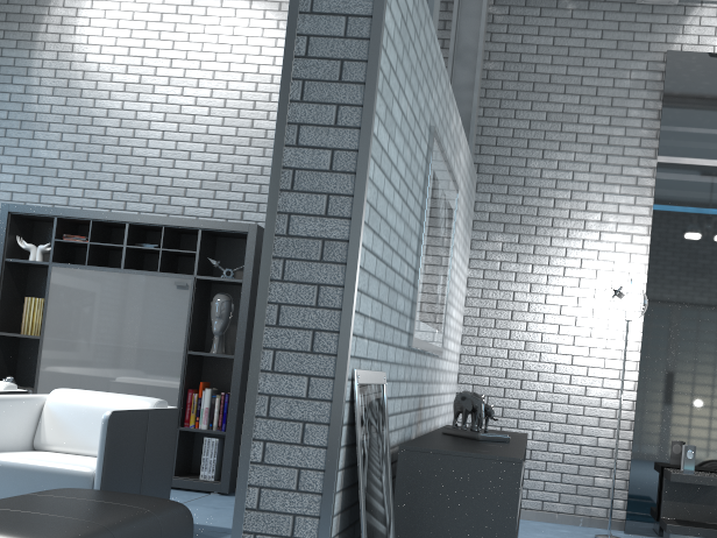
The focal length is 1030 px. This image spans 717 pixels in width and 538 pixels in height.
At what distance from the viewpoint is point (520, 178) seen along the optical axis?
25.2 feet

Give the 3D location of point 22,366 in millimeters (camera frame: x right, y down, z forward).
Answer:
(-2543, 743, 7969)

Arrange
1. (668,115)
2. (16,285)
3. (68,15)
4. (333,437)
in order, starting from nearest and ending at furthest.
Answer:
(333,437), (668,115), (16,285), (68,15)

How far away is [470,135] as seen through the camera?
7.49 meters

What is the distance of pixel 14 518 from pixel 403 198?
6.06 ft

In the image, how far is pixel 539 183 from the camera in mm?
7668

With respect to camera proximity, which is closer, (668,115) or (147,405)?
(147,405)

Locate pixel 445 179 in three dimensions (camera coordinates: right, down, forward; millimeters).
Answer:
(456, -465, 5414)

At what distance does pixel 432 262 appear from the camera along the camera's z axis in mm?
5163

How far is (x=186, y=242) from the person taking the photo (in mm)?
7854

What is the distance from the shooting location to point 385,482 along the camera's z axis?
12.4 ft

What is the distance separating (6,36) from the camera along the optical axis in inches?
336

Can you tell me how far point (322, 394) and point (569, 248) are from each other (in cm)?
471

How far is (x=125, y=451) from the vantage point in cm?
515

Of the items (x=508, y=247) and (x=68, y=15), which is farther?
(x=68, y=15)

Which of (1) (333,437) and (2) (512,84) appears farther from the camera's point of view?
(2) (512,84)

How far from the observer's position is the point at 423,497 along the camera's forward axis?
4177 mm

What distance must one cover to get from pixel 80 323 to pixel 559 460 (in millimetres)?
3601

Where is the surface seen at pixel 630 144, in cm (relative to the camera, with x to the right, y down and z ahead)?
(201, -92, 758)

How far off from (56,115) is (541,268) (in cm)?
401

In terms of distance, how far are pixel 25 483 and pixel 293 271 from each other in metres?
2.47

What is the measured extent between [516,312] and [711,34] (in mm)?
2509

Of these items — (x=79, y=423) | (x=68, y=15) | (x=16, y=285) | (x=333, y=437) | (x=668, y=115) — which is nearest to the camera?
(x=333, y=437)
